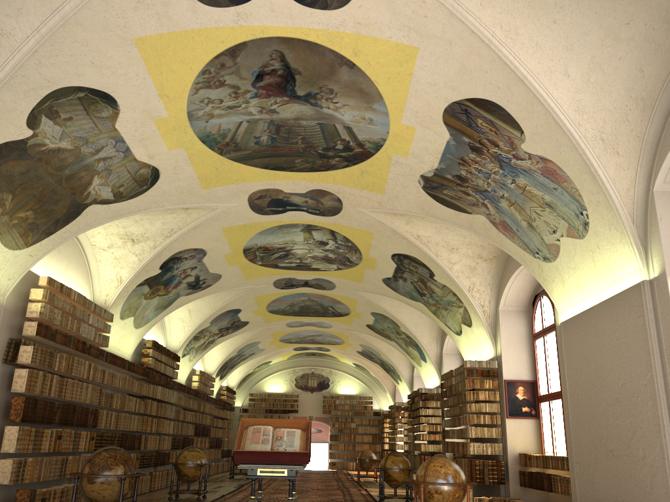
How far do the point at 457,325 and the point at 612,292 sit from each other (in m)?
8.97

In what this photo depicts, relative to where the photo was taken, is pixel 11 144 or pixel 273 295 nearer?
pixel 11 144

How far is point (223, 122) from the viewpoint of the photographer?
11107 mm

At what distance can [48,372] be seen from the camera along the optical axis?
13129 millimetres

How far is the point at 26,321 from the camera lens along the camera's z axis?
41.0 feet

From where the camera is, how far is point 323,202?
14.8m

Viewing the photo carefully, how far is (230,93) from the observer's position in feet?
33.7

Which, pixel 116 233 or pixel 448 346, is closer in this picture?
pixel 116 233

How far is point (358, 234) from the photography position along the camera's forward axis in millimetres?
16561

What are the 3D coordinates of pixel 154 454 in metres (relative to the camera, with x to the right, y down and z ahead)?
(-6.24, 6.66, 20.09)

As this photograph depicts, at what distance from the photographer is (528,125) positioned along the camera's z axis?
29.5 ft

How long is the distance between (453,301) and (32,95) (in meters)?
12.3

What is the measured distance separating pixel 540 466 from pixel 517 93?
29.0 feet

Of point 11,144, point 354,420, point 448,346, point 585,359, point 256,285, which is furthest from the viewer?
point 354,420

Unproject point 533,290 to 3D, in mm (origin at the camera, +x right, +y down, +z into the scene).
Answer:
(5338, 752, 15595)

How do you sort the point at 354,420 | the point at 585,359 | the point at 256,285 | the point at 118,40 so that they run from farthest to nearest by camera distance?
the point at 354,420, the point at 256,285, the point at 585,359, the point at 118,40

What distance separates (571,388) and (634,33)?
253 inches

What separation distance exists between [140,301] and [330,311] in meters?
10.8

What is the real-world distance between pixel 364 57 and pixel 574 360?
22.0ft

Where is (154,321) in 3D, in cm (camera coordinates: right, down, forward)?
(-605, 197, 1949)

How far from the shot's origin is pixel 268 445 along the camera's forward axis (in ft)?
32.0

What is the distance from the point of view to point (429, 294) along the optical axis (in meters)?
18.4

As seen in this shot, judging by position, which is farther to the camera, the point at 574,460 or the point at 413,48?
the point at 574,460
